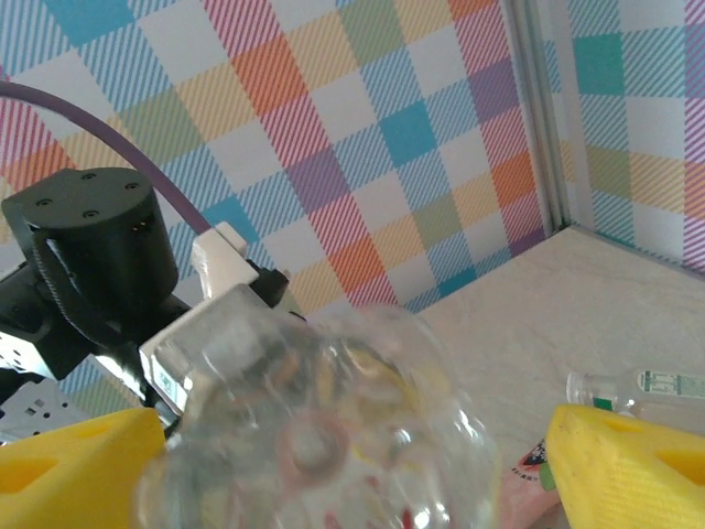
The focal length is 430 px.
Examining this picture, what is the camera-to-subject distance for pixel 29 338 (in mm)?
227

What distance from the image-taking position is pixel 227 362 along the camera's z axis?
0.152 m

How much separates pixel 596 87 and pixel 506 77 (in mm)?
150

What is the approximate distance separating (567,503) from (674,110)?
66.8cm

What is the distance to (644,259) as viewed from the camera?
69.6 centimetres

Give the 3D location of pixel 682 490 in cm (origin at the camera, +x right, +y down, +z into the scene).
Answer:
(4.6, 3.1, 5.9)

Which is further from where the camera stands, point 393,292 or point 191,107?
point 393,292

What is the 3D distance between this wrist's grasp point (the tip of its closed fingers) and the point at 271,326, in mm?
74

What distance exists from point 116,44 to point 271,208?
12.06 inches

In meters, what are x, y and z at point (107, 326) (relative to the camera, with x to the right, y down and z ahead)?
(-0.119, 0.030, 0.214)

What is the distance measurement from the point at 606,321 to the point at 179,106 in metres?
0.692

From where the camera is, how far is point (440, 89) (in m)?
0.723

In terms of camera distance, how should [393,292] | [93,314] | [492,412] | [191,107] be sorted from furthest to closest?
[393,292], [191,107], [492,412], [93,314]

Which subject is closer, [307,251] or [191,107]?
[191,107]

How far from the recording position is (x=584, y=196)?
0.806 m

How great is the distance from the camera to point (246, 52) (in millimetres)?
618

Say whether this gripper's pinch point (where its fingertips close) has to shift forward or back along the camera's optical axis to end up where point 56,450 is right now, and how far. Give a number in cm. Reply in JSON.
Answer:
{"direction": "back", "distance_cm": 2.1}

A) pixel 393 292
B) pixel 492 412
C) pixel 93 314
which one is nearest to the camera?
pixel 93 314

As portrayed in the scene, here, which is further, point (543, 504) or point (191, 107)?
point (191, 107)

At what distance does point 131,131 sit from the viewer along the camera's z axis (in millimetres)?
611

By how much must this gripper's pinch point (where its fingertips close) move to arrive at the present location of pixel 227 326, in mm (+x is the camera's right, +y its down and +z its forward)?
(-44, -13, 62)

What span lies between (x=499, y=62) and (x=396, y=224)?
1.074 ft

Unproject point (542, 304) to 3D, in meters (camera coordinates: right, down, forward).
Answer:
(0.317, 0.063, 0.701)

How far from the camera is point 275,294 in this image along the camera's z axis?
172 millimetres

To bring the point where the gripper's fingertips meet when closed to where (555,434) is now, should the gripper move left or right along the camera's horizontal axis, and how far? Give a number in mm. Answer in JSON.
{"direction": "right", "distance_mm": 42}

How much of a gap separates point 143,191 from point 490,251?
79.0 cm

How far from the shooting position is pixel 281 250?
746 mm
